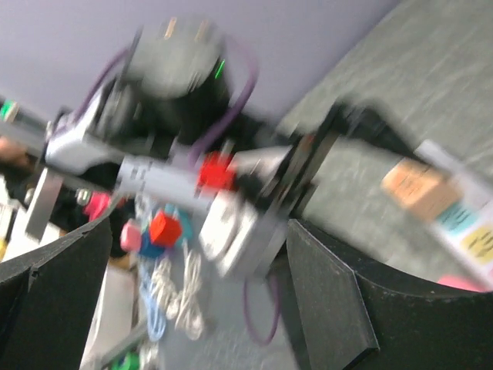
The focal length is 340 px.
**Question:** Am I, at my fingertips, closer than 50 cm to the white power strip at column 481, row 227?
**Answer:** yes

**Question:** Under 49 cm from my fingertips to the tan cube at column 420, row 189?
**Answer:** yes

